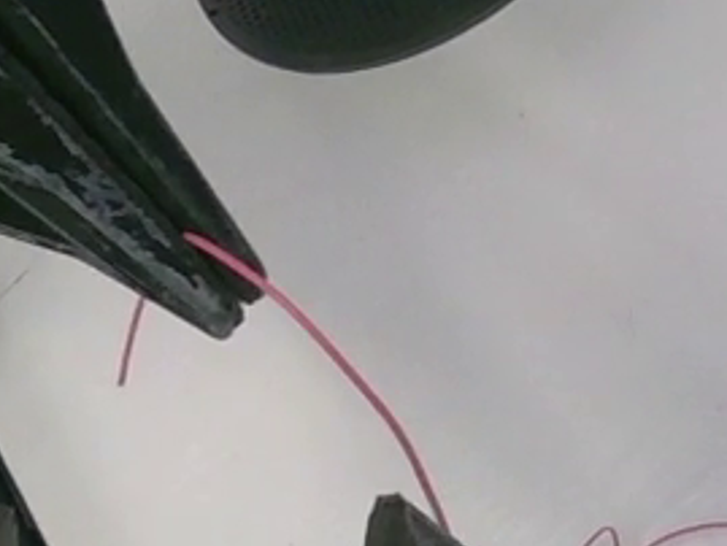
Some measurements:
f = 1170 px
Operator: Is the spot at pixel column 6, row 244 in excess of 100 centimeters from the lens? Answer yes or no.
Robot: no
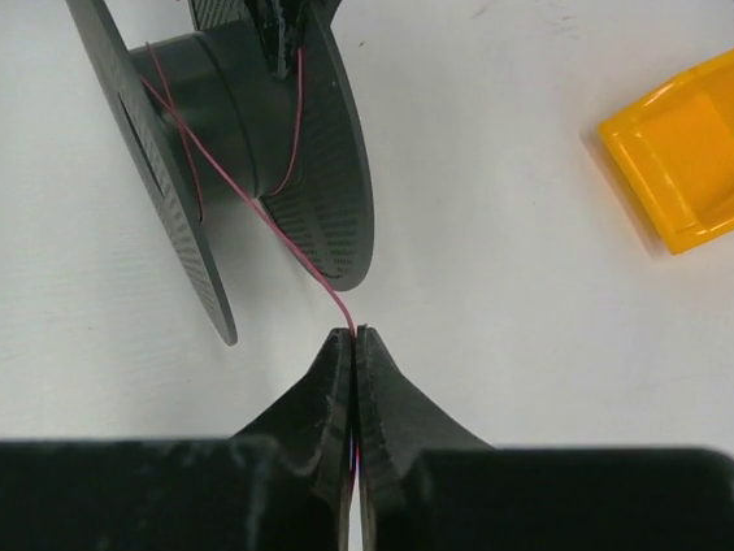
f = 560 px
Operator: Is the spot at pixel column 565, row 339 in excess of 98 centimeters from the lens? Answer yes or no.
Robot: no
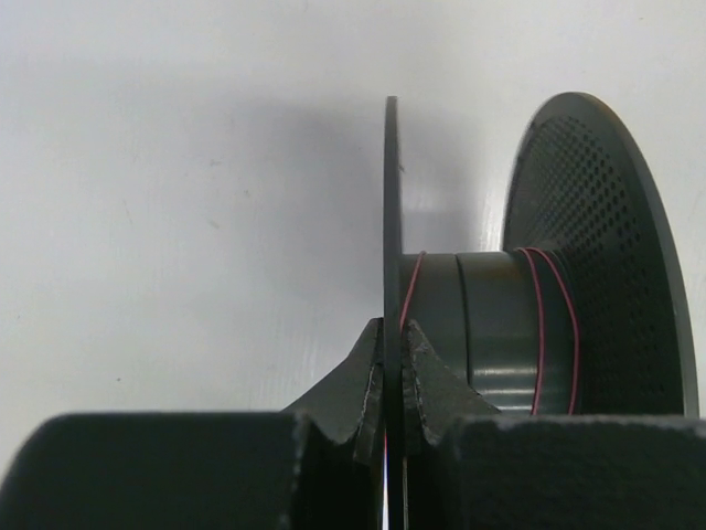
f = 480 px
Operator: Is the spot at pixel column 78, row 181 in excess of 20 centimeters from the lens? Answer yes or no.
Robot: yes
